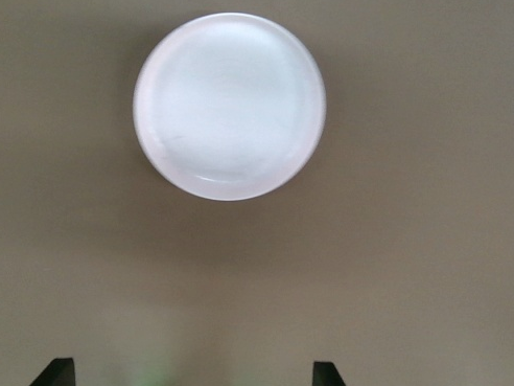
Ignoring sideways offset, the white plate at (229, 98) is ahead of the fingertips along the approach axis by 0.260 m.
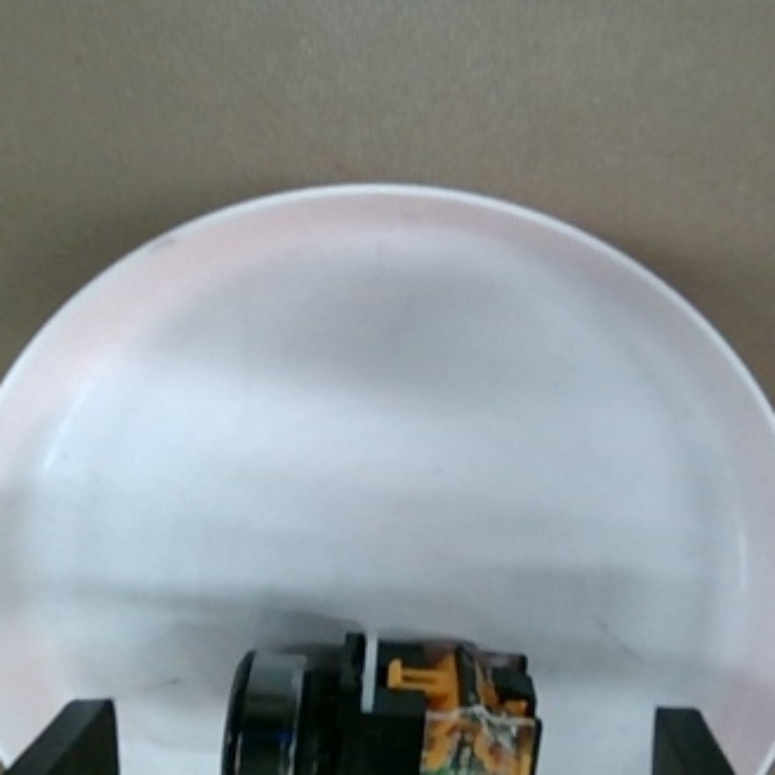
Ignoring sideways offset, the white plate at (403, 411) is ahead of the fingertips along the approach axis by 0.043 m.
